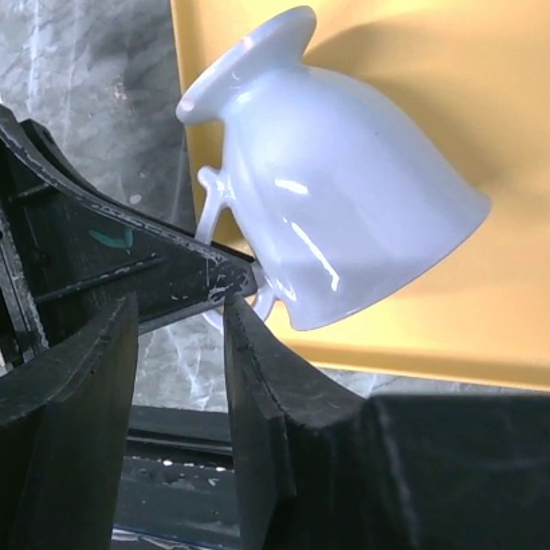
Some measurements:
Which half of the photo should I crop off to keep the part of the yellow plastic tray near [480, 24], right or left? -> Left
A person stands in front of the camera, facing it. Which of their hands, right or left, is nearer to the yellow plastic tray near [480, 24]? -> Left
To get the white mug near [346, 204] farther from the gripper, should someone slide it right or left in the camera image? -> Right
